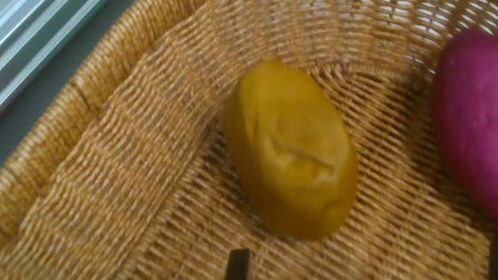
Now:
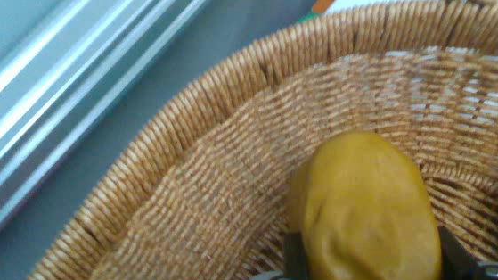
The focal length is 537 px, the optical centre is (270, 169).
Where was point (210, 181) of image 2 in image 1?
[175, 72]
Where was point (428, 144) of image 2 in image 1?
[353, 47]
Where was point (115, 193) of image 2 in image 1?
[101, 66]
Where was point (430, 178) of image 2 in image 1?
[355, 74]
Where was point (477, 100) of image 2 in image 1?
[389, 8]
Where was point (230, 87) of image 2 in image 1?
out of view
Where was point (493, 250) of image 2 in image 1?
[402, 126]
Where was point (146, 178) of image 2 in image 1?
[125, 58]
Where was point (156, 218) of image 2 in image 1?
[132, 97]
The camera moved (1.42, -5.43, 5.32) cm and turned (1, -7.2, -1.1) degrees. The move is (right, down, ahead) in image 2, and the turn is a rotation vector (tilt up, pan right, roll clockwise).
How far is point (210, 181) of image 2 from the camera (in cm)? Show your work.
Match in image 1: (175, 72)
Lens distortion: small
Without the rotation = (175, 72) rotated by (-1, 7.2, 1.1) degrees = (245, 82)
Parallax in y = 82 - 181 = -99 px
Pixels from centre = 82 - 169 = -87 px
Depth = (focal length · move down - pixels from centre · move ahead) / parallax = (537 · (-5.43) - (-87) · 5.32) / (-99) = (-2915.91 - (-462.84)) / (-99) = -2453.07 / (-99) = 24.8 cm
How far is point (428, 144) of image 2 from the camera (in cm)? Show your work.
Match in image 1: (353, 47)
Lens distortion: small
Without the rotation = (353, 47) rotated by (-1, 7.2, 1.1) degrees = (426, 56)
Parallax in y = 56 - 144 = -88 px
Pixels from centre = 56 - 169 = -113 px
Depth = (focal length · move down - pixels from centre · move ahead) / parallax = (537 · (-5.43) - (-113) · 5.32) / (-88) = (-2915.91 - (-601.16)) / (-88) = -2314.75 / (-88) = 26.3 cm
